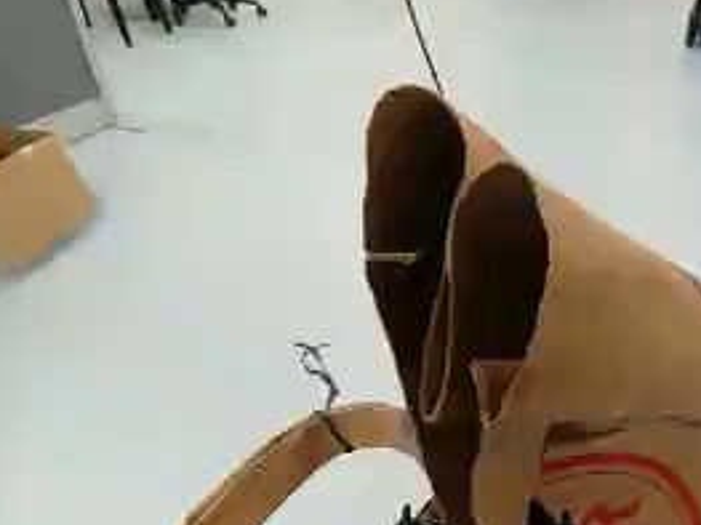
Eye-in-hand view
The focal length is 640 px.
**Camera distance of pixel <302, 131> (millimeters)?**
3163 millimeters

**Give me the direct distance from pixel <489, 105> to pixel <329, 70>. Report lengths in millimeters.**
1085 millimeters

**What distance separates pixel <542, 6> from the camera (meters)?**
5.470 meters

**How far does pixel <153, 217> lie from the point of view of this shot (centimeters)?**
249.6 centimeters

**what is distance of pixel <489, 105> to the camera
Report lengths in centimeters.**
336.8 centimeters

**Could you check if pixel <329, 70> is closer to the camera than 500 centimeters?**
yes

